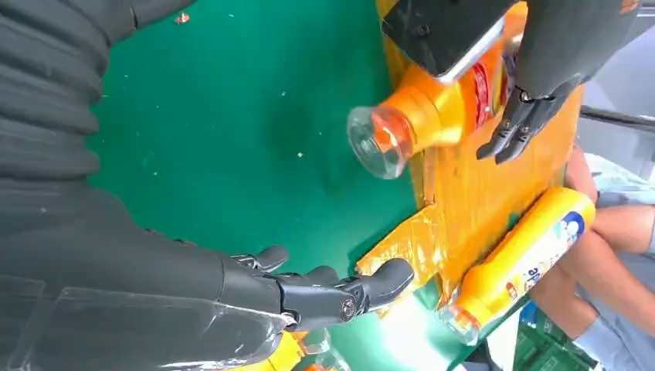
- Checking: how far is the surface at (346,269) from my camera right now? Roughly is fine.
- about 15 inches
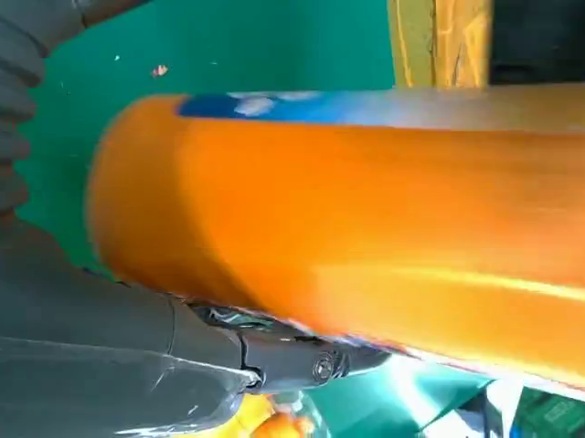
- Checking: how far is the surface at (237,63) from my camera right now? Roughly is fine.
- about 9 inches
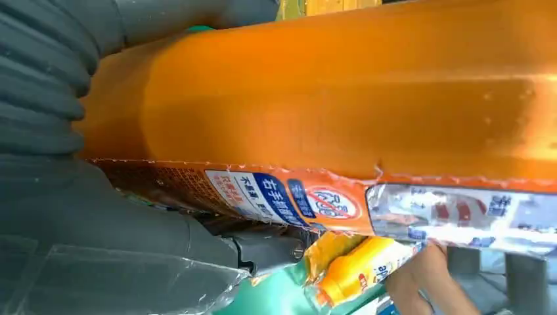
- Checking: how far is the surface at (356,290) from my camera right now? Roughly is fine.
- about 20 inches
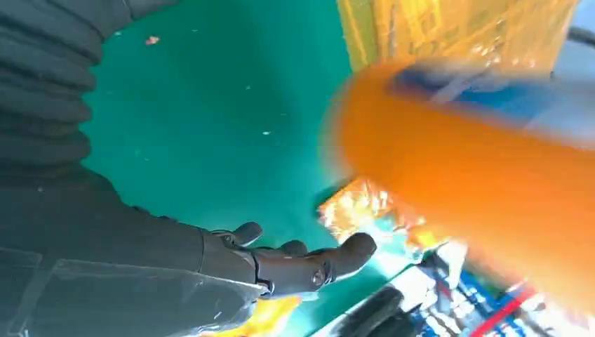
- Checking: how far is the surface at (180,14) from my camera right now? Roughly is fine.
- about 8 inches
